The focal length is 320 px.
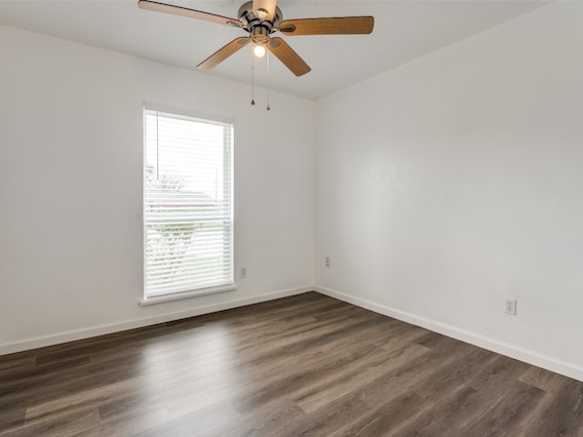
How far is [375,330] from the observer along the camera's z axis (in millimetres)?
3089

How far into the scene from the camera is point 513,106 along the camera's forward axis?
250cm

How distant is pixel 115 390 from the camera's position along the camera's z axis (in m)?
2.11

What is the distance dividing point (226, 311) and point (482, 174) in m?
2.91

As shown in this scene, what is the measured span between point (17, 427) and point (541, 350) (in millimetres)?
3406

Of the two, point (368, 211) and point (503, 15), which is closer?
point (503, 15)

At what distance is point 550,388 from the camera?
211 cm

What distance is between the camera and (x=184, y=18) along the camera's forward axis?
2470 millimetres

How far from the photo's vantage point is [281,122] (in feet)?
13.6

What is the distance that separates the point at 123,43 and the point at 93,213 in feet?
5.03

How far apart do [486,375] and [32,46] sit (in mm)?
4335

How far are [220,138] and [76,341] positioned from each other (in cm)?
239

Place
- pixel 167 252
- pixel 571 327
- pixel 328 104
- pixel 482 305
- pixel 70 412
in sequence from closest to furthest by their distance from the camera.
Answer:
pixel 70 412
pixel 571 327
pixel 482 305
pixel 167 252
pixel 328 104

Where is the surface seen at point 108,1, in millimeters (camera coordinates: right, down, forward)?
(-1280, -1517, 2271)

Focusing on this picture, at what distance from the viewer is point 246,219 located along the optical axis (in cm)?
387

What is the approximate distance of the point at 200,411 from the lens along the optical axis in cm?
189

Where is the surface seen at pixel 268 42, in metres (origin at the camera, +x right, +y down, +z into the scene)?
(-0.15, -1.15, 2.12)

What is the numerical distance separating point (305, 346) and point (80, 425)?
1608 millimetres

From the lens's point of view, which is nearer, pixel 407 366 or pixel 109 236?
pixel 407 366

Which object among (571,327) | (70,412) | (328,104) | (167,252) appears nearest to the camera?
(70,412)

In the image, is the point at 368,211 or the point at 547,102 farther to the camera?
the point at 368,211

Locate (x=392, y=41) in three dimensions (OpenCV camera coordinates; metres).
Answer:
(0.88, -1.54, 2.79)

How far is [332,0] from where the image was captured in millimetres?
2214
